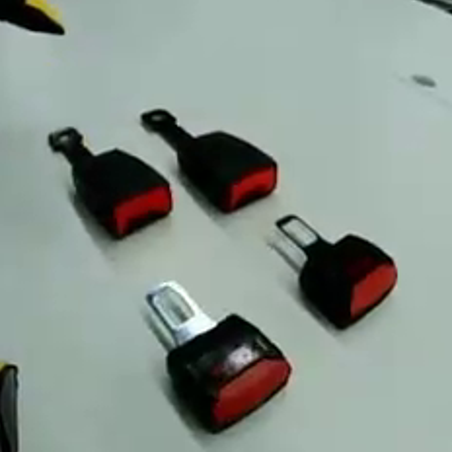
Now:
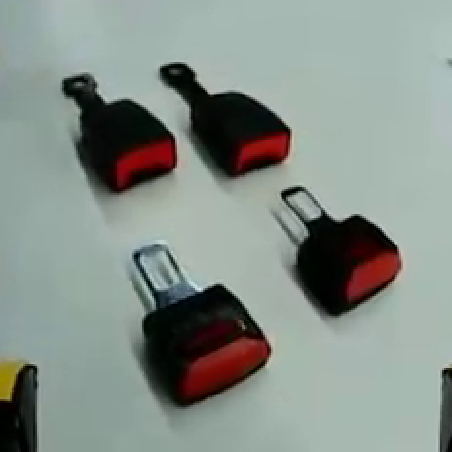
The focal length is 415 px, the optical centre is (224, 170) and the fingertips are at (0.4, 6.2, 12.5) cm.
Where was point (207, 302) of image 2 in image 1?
[224, 333]
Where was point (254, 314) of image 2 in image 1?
[271, 337]
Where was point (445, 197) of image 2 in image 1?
[427, 208]
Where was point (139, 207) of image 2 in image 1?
[142, 251]
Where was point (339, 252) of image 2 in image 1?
[339, 271]
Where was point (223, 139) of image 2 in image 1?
[213, 178]
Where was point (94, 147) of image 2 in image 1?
[89, 198]
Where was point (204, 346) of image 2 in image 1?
[229, 373]
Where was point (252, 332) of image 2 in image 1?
[272, 353]
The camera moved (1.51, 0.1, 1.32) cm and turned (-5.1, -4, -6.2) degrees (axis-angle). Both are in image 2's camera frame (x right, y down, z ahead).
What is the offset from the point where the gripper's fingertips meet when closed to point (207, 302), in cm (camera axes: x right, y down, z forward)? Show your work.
In image 1: (224, 333)
Lens distortion: small
Corrected for the turn = (224, 333) rotated by (5.1, 4, 6.2) degrees = (237, 293)
Parallax in x = 237 - 207 = 30 px
Pixels from centre = 237 - 224 = 13 px
Depth = (focal length * move right - pixels from centre * move ahead) / parallax = (415 * 1.51 - 13 * 1.32) / 30 = (626.65 - 17.16) / 30 = 609.49 / 30 = 20.3 cm
Right of the camera ≈ -0.8 cm
Down from the camera ≈ 6.7 cm
From the fingertips = (right, down, depth) - fingertips = (-0.8, 6.7, 20.3) - (0.4, 6.2, 12.5) = (-1.2, 0.5, 7.8) cm
Is that point where the fingertips would close? no
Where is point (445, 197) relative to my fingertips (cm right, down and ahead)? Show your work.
In image 1: (427, 208)
Lens distortion: too large to triangulate
Depth ≈ 30.4 cm
Right of the camera ≈ 18.0 cm
Down from the camera ≈ 2.2 cm
From the fingertips = (right, down, depth) - fingertips = (18.0, 2.2, 30.4) - (0.4, 6.2, 12.5) = (17.6, -4.0, 17.9) cm
Is that point where the fingertips would close? no
